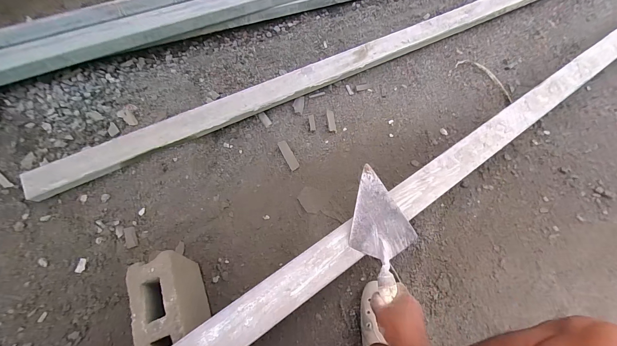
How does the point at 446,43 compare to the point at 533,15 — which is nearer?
the point at 446,43

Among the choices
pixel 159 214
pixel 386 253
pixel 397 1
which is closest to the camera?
pixel 386 253

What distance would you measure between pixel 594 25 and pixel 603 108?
0.529 m

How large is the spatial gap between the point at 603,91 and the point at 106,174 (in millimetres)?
1733

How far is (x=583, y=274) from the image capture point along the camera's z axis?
2.322 ft

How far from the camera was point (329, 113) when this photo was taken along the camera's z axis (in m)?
0.973

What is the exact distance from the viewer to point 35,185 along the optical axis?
755 millimetres

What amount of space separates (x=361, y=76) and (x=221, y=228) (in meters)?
0.743

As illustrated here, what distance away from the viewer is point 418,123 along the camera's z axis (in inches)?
38.63

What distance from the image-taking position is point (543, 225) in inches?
31.00

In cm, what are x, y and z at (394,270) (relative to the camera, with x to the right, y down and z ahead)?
(23.1, 26.3, 74.4)

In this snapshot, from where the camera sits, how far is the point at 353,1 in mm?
1185

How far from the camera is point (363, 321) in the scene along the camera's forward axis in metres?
0.660

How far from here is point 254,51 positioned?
102.1 centimetres

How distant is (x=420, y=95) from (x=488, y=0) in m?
0.556

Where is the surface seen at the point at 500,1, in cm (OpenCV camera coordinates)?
(80.5, -72.1, 115.7)

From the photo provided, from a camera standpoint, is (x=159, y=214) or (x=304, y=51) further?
(x=304, y=51)

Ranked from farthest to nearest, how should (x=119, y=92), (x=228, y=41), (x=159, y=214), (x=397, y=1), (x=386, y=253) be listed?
(x=397, y=1) > (x=228, y=41) > (x=119, y=92) > (x=159, y=214) > (x=386, y=253)

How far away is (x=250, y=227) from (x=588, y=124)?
1194mm

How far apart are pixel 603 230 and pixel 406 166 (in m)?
0.549

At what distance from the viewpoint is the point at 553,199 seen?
0.819 m

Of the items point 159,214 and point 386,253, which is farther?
point 159,214

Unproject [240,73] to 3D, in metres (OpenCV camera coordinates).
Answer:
(-0.247, -0.364, 1.006)
